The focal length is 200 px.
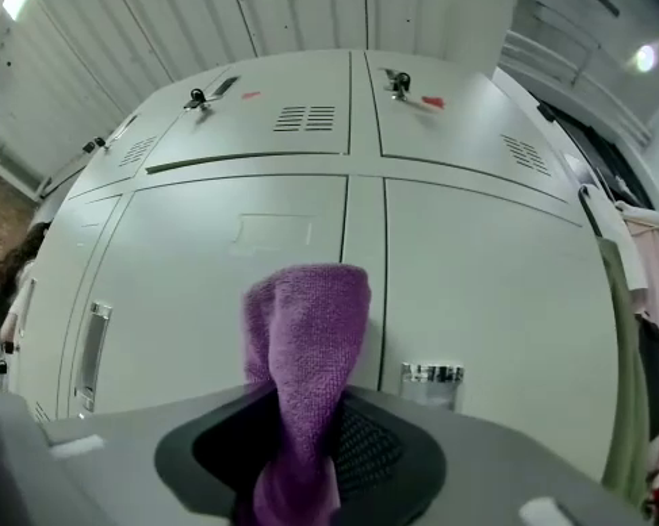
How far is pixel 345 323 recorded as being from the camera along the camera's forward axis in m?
0.094

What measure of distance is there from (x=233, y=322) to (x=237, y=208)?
0.099 meters

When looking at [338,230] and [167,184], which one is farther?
[167,184]

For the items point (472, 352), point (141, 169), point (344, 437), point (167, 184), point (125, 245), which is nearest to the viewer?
point (344, 437)

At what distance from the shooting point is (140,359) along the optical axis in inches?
4.43

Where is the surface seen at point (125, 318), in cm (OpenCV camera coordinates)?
(-18.2, 4.6, 12.6)

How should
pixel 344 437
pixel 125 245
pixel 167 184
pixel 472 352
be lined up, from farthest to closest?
pixel 167 184 > pixel 125 245 > pixel 472 352 > pixel 344 437

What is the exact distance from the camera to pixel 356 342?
0.310ft

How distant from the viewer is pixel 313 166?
18.5cm

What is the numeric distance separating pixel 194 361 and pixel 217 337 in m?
0.026

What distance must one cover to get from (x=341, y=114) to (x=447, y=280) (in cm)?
22.2

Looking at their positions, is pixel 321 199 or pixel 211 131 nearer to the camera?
pixel 321 199

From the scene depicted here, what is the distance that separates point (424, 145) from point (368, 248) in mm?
147

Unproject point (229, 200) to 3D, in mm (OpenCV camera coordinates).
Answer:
(-91, -59, 172)

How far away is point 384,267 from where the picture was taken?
14.2 centimetres

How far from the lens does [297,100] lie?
24.5 cm

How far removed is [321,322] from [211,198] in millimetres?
165

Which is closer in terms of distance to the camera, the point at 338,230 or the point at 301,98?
the point at 338,230

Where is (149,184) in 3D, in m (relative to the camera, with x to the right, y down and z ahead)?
(-0.223, -0.106, 0.195)

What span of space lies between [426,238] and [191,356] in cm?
19.5

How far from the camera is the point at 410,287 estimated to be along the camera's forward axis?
0.136m

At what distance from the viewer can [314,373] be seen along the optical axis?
0.268 ft

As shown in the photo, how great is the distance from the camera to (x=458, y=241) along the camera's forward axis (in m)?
0.151
